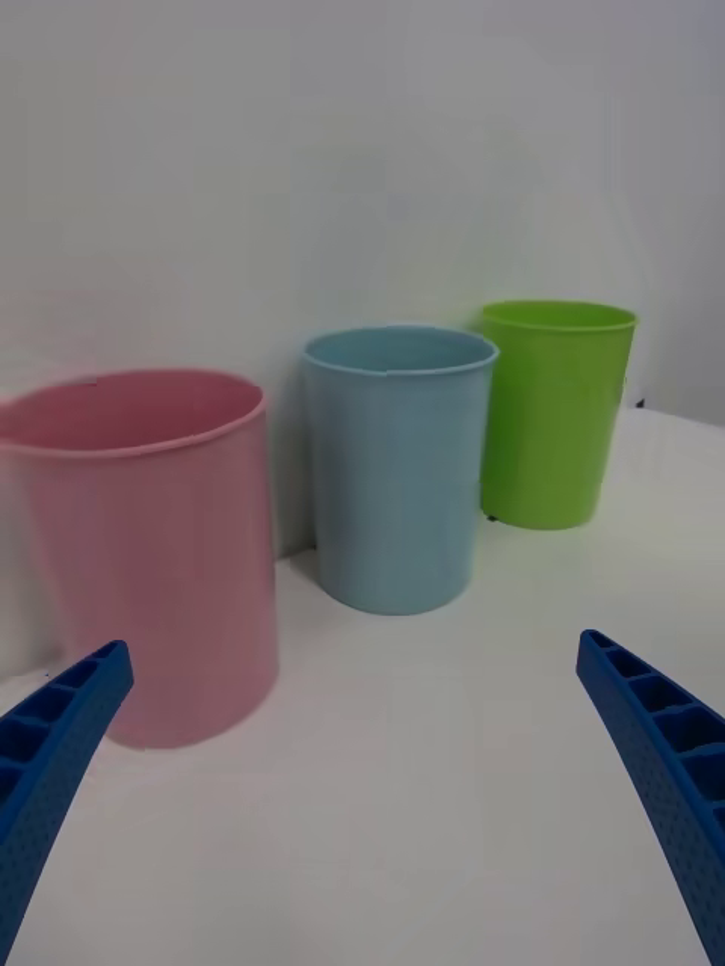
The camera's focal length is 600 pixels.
max dimension of the light blue bin seen at (396, 464): 0.271m
width of the light blue bin seen at (396, 464): 0.148m
the light blue bin seen at (396, 464) distance from viewpoint: 0.465m
farther from camera (the pink bin seen at (142, 557) vs the green bin seen at (553, 408)): the green bin
